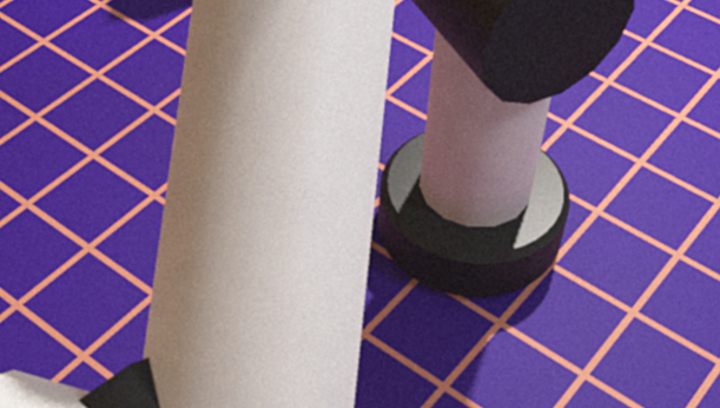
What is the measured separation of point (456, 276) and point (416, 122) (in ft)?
0.441

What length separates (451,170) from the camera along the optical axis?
1.838 feet

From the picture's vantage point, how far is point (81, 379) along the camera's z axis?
0.556 metres

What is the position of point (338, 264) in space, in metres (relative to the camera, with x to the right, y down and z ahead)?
(-0.006, 0.016, 0.301)

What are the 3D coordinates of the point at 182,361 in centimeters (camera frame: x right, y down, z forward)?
(-4.5, 4.0, 28.9)

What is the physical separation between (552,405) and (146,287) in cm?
21.4

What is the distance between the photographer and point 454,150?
21.65 inches

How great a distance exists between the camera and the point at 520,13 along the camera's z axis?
0.460m

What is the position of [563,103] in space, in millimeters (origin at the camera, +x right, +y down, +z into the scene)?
(124, -61, 699)

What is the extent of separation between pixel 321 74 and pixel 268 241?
0.047 meters

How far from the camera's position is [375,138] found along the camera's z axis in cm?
32.0

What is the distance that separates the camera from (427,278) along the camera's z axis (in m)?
0.592

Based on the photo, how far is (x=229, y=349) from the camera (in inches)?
11.26

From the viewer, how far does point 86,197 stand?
0.636m

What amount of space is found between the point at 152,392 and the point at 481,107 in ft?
0.891

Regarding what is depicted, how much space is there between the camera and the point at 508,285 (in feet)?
1.936
